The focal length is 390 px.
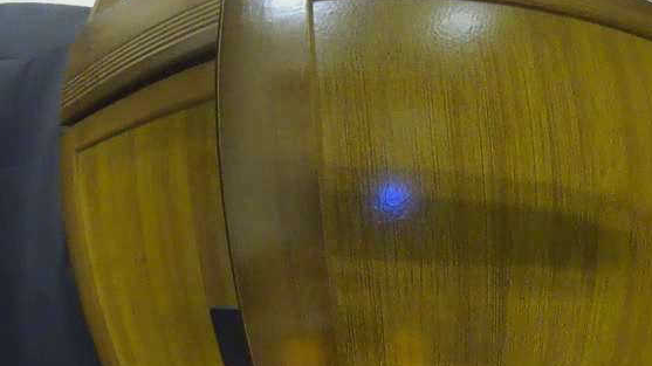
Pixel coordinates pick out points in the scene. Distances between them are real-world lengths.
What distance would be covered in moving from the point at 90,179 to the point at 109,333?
16.9cm

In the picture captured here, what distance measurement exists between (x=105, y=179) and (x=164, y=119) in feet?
0.287

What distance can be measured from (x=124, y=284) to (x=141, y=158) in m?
0.123

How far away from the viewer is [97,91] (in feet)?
0.992

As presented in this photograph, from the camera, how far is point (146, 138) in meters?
0.273

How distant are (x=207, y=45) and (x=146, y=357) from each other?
0.300 m

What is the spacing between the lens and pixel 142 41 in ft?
0.941

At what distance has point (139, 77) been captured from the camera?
0.281 meters

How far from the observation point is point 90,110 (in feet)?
1.007

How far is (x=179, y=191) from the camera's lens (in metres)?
0.258

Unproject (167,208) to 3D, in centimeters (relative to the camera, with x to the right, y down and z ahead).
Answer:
(-11.6, 1.5, 26.3)

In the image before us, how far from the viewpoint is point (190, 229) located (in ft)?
0.835

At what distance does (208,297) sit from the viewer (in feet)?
0.814

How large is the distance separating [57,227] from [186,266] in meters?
0.883

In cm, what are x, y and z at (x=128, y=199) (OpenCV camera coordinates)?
(-16.1, 0.4, 28.1)

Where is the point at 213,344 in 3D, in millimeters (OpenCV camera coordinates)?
(-88, 130, 249)

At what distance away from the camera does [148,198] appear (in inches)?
10.69
